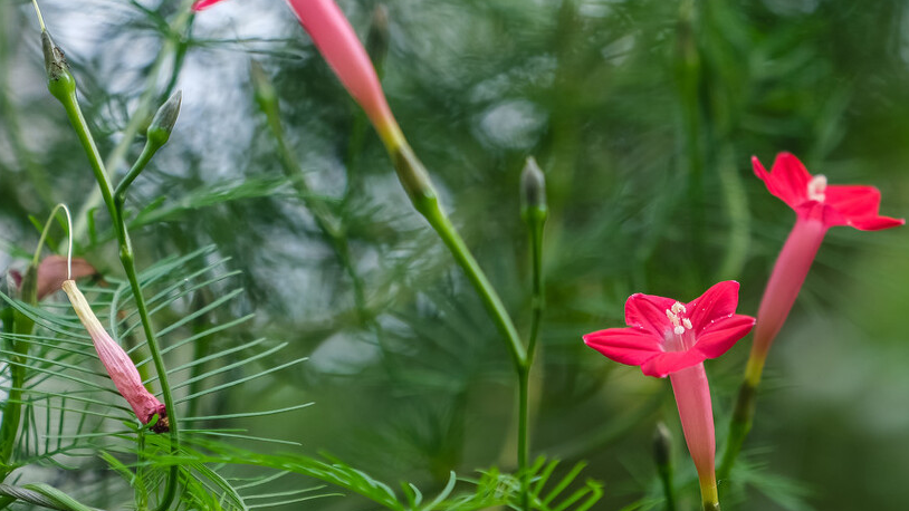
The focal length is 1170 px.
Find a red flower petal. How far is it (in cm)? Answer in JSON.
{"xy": [624, 345], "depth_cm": 13.5}
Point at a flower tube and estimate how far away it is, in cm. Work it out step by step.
Pixel: (803, 239)
Opposite edges: (745, 383), (825, 177)
Span in pixels = sqrt((825 - 745)^2 + (383 - 177)^2) = 221 px
Physical span ≈ 3.0 cm
Depth = focal length * physical span / span in pixels = 1170 * 3.0 / 221 = 15.9 cm
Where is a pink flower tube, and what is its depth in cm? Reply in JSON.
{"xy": [314, 10], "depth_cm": 15.0}
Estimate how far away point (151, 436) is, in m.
0.130
